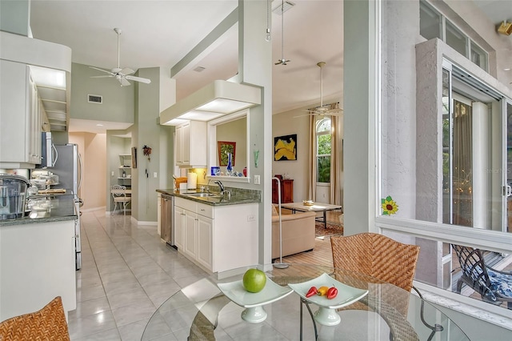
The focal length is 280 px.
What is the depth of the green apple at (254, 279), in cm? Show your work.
Opposite edges: (254, 268), (254, 293)
True size ≈ 11.4 cm
Size in the image = 293 − 268 = 25 px
Distance from the camera = focal length × true size ÷ size in the image = 280 × 11.4 ÷ 25 = 127.7 cm
